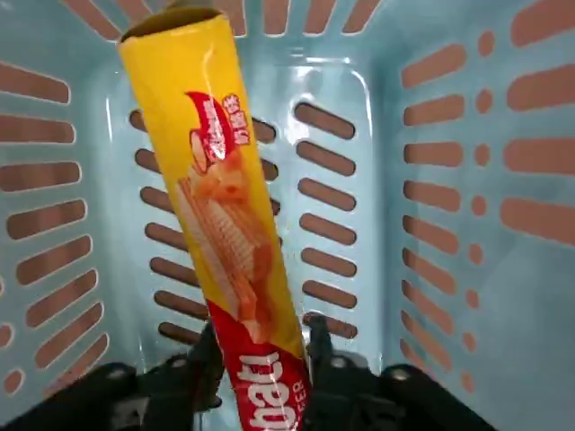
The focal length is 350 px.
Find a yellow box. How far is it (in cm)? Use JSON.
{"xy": [219, 197], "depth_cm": 9.9}
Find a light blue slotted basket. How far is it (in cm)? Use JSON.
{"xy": [377, 233], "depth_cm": 21.9}
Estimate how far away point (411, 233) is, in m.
0.19
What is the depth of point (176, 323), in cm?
22.2
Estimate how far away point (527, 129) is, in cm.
10.7
